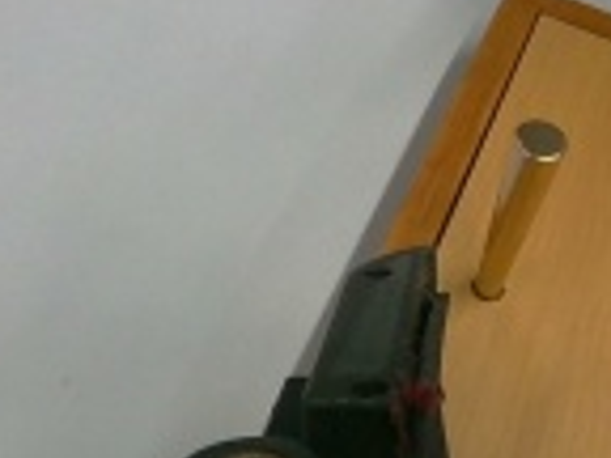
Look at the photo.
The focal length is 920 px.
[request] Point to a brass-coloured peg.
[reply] (x=519, y=209)
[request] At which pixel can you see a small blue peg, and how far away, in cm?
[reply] I can't answer that: there isn't a small blue peg in the photo.
